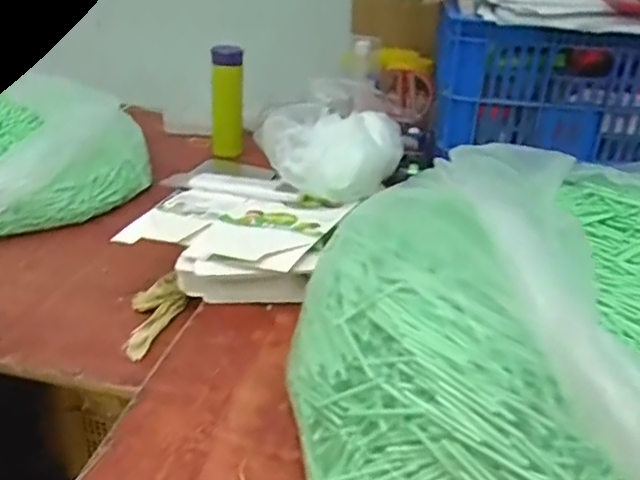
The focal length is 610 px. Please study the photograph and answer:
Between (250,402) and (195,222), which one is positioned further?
(195,222)

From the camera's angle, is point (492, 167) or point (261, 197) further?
point (261, 197)

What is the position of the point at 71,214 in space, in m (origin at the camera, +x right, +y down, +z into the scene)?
(-0.375, -0.038, 0.928)

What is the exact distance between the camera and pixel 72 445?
1108mm

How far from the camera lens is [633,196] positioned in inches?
25.87

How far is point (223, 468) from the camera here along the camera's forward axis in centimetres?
47.1

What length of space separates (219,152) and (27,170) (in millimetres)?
432

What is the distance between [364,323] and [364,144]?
1.341ft

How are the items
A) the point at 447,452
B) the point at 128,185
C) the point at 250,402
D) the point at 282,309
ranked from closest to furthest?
1. the point at 447,452
2. the point at 250,402
3. the point at 282,309
4. the point at 128,185

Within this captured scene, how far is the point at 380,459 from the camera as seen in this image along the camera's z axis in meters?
0.405

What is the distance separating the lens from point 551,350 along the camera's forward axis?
36.8cm

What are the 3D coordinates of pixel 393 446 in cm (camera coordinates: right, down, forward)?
(4.8, 13.5, 40.1)

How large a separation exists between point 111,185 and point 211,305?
1.322ft

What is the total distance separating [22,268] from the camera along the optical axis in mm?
820

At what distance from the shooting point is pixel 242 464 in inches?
18.93

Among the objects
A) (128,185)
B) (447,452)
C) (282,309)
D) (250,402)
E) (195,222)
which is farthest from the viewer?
(128,185)

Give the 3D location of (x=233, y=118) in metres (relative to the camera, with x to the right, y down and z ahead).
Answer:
(-0.171, -0.240, 1.213)

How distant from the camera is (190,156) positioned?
115.8cm

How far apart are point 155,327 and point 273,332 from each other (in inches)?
6.56

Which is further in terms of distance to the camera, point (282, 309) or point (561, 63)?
point (561, 63)

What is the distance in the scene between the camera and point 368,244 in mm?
525

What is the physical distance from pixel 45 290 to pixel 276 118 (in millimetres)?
367

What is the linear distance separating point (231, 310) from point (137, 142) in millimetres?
580
